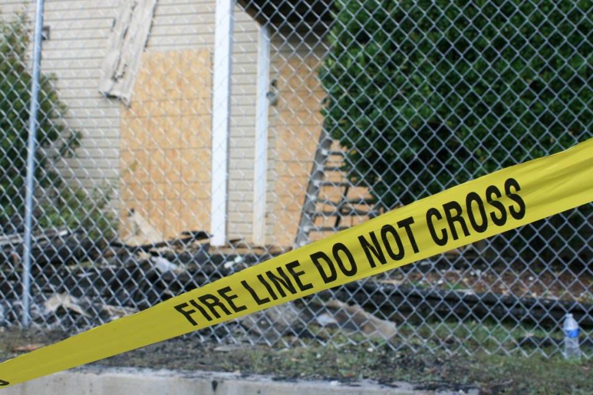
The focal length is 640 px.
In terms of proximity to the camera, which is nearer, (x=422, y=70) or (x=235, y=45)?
(x=422, y=70)

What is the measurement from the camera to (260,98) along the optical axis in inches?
328

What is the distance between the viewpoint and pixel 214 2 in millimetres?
8906

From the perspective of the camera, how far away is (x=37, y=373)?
2.42 meters

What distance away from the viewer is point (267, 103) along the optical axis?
27.8 ft

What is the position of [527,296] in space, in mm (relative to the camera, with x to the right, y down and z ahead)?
(1826, 783, 5020)

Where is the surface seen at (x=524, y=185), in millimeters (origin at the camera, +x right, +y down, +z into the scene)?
(713, -38, 1985)

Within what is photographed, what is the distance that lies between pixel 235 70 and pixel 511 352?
6.23m

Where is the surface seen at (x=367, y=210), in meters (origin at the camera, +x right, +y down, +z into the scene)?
(0.82, 0.15, 7.36)

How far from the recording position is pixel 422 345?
372cm

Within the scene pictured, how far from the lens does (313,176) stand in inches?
279

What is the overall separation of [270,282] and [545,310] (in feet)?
8.74

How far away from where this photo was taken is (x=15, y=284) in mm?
5137

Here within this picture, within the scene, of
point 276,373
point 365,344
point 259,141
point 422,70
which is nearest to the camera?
point 276,373

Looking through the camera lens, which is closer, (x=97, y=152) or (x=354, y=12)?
(x=354, y=12)

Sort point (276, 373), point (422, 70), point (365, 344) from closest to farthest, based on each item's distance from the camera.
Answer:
point (276, 373), point (365, 344), point (422, 70)

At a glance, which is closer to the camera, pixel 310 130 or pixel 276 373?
pixel 276 373

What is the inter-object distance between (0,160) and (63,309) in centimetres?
289

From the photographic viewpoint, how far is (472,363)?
3.37 metres

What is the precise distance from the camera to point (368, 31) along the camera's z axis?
18.8 ft

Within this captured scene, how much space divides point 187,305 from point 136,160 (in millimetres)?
7302

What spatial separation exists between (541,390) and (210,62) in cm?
697

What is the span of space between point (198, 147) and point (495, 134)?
15.2 ft
